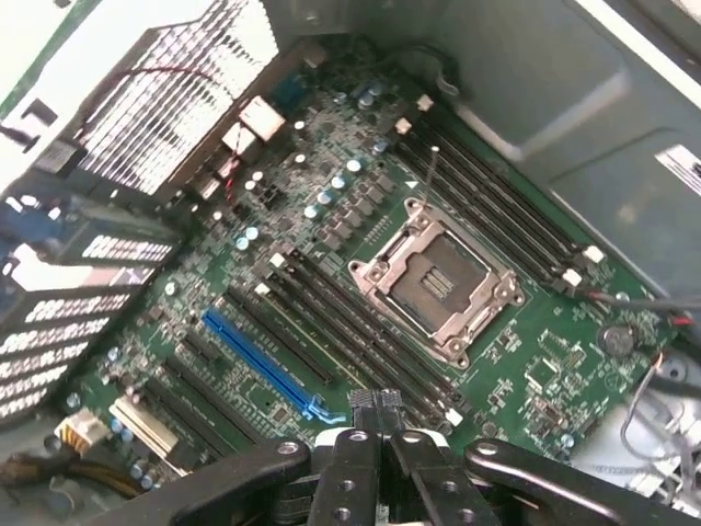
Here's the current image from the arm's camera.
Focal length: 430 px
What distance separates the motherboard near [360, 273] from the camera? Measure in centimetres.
28.6 cm.
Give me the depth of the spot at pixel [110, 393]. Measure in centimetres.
The spot at pixel [110, 393] sits about 29.0 cm away.
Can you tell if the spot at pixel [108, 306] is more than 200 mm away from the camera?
yes
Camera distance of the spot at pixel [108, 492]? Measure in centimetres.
Roughly 27.3 cm.
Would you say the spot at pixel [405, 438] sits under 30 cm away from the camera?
yes
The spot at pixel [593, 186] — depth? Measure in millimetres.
It's roughly 245 mm from the lens.
